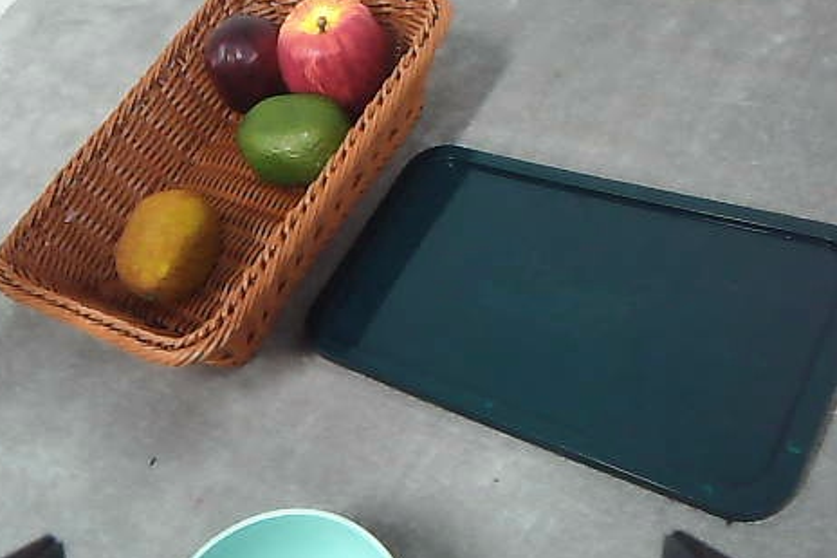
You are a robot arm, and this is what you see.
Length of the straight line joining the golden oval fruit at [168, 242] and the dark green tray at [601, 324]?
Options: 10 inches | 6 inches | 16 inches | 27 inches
10 inches
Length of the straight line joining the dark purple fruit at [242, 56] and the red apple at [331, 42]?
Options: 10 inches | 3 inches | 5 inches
3 inches
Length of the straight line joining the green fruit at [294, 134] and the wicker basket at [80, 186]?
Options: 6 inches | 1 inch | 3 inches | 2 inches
6 inches
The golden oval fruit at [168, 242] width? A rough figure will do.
2 inches
